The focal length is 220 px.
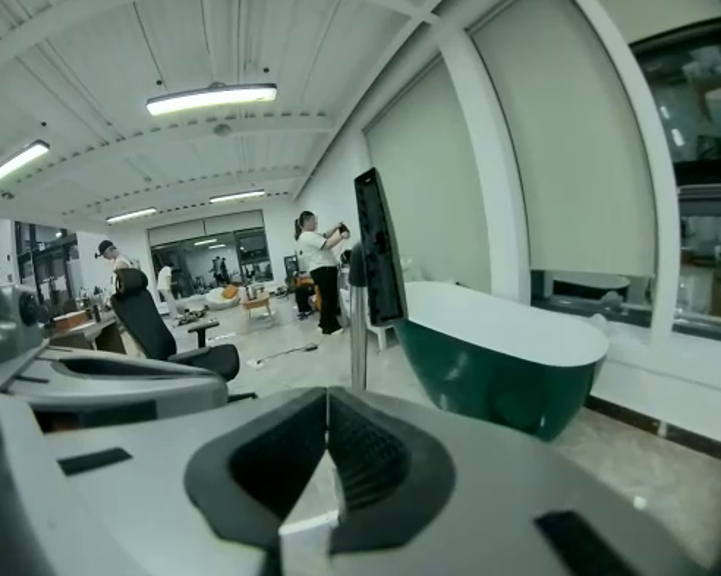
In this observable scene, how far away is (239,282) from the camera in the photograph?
165.91 inches

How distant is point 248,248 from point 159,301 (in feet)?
7.793

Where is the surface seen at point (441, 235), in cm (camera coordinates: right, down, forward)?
(74.3, -46.8, 194.1)

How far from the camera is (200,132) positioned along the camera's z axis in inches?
71.51

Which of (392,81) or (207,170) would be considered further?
(207,170)

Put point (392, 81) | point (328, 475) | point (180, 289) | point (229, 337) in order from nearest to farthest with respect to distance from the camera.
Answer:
point (328, 475)
point (392, 81)
point (229, 337)
point (180, 289)

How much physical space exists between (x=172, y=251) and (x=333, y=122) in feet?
13.015

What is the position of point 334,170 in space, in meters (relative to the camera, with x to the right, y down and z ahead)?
(-0.368, -1.829, 3.159)

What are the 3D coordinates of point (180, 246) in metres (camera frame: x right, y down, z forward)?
(-3.651, -0.812, 3.601)

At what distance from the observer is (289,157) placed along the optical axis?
11.466 feet

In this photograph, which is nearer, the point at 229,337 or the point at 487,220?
the point at 487,220

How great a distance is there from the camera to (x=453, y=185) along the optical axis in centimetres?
168.8

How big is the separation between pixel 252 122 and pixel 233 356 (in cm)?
265.2

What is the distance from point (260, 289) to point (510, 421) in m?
3.599

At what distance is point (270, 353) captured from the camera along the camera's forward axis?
7.276ft

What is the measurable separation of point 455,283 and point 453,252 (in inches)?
10.59

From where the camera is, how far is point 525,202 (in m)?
1.246

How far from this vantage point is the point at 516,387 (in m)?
0.827

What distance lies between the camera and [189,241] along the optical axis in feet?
11.999

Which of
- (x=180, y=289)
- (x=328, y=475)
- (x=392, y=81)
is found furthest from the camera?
(x=180, y=289)

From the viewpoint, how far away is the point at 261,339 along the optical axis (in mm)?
2651

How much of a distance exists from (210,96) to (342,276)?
2.249 m

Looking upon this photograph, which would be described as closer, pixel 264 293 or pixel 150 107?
pixel 150 107
